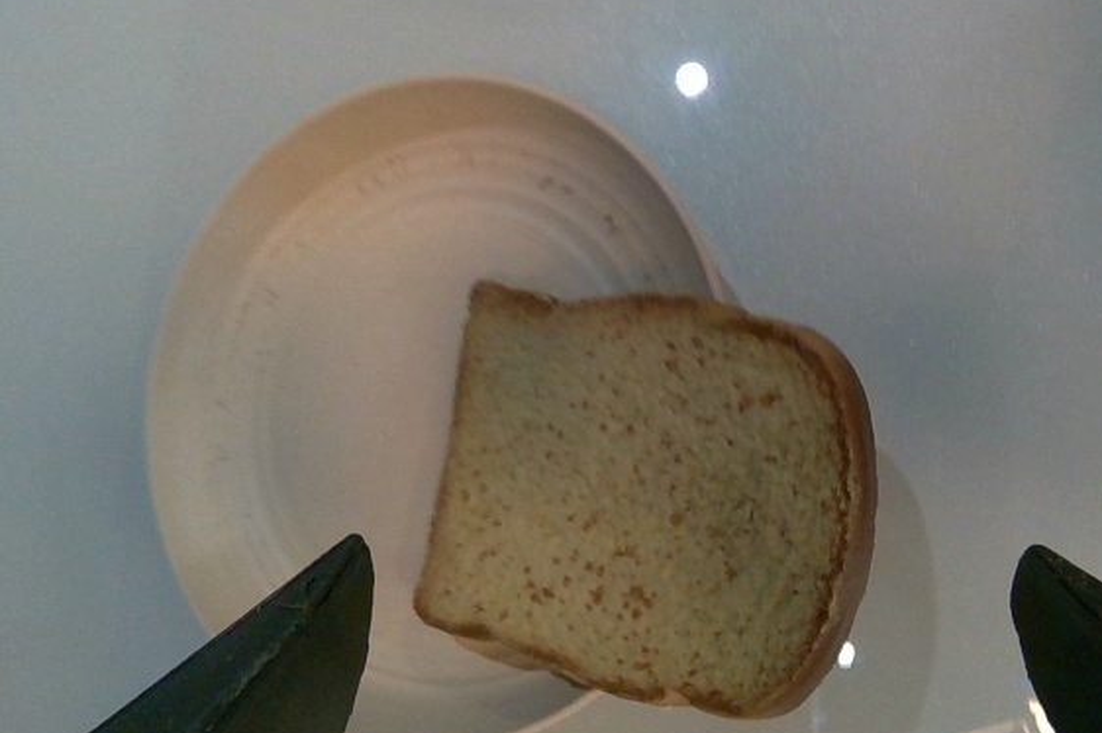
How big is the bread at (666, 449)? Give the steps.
True size ≈ 10.5 cm
Opposite edges: (621, 694), (695, 297)
Apparent size = √((695 − 621)² + (694 − 297)²) = 404 px
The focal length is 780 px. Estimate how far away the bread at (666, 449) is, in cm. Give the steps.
Distance from the camera = focal length × true size ÷ apparent size = 780 × 10.5 ÷ 404 = 20.3 cm
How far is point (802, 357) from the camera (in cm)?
18.8
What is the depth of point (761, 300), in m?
0.256
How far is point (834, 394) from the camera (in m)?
0.183
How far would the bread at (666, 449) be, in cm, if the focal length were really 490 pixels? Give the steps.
Distance from the camera = focal length × true size ÷ apparent size = 490 × 10.5 ÷ 404 = 12.7 cm
